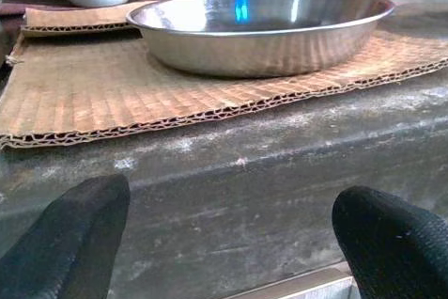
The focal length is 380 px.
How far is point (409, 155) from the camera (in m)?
0.173
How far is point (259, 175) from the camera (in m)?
0.154
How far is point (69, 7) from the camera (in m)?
0.512
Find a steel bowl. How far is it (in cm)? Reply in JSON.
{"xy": [230, 46], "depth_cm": 18.8}
